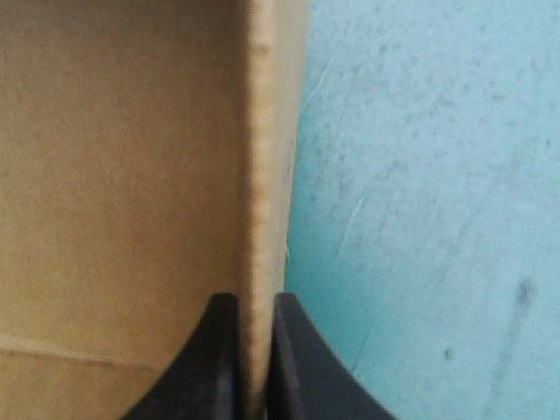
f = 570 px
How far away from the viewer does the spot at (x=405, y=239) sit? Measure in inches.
9.0
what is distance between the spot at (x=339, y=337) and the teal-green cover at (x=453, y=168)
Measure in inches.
3.2
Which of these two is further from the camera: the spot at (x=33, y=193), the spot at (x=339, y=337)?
spot at (x=339, y=337)
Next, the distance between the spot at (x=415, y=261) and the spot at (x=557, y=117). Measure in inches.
3.0
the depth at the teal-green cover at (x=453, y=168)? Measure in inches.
9.0
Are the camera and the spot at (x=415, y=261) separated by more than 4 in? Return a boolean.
true
